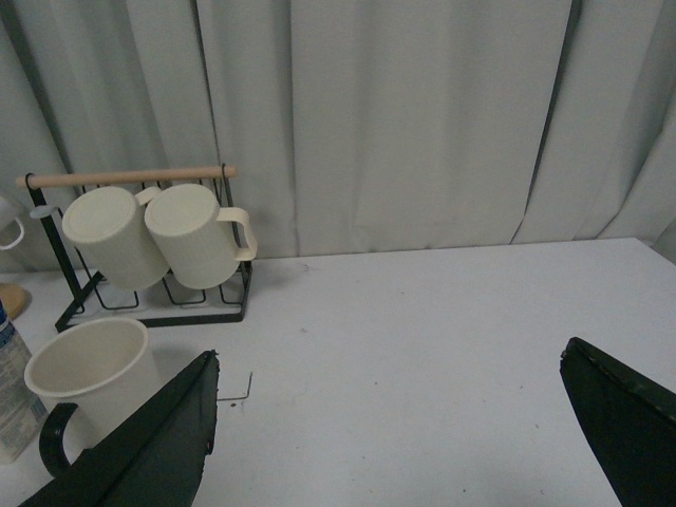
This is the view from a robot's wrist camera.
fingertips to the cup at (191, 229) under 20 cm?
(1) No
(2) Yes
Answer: 1
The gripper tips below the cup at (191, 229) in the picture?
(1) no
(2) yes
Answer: 2
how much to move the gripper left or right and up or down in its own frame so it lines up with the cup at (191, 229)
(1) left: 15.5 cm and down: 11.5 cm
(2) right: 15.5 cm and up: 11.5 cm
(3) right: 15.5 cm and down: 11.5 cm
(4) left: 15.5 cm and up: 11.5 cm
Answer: 1
